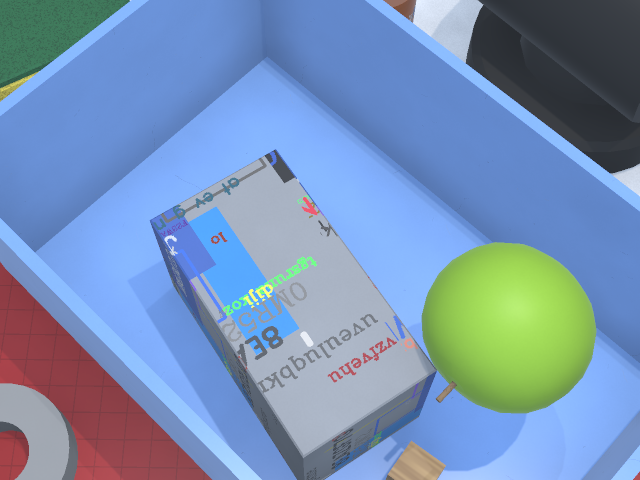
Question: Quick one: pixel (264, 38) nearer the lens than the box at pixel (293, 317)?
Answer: no

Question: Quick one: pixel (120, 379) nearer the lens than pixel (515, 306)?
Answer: no

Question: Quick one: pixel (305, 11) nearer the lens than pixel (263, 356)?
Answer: no

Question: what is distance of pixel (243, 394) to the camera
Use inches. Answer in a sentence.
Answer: It's 19 inches away.

